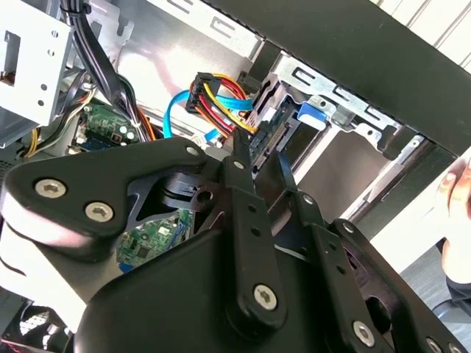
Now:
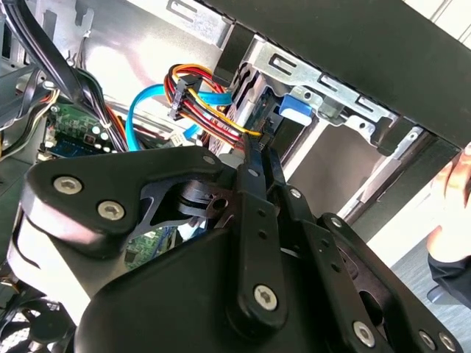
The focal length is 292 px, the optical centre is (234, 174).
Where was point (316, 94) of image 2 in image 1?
[330, 103]
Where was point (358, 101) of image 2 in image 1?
[367, 110]
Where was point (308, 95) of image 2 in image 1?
[324, 103]
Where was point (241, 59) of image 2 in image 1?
[268, 70]
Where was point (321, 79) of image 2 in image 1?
[335, 90]
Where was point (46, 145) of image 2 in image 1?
[77, 141]
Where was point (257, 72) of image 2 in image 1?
[278, 82]
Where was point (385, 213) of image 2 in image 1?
[389, 213]
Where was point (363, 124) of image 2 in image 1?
[370, 131]
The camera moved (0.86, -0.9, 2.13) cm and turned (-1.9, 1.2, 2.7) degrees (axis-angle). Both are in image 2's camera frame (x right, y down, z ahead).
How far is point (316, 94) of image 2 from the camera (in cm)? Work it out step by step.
In image 1: (330, 103)
Lens distortion: small
Corrected for the turn = (330, 103) rotated by (1.9, -1.2, -2.7) degrees = (320, 89)
Parallax in y = 89 - 94 = -5 px, too small to triangulate
Depth by eye ~ 14.4 cm
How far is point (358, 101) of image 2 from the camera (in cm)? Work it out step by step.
In image 1: (367, 110)
Lens distortion: small
Corrected for the turn = (367, 110) rotated by (1.9, -1.2, -2.7) degrees = (357, 94)
Parallax in y = 94 - 101 = -7 px, too small to triangulate
Depth by eye ~ 13.7 cm
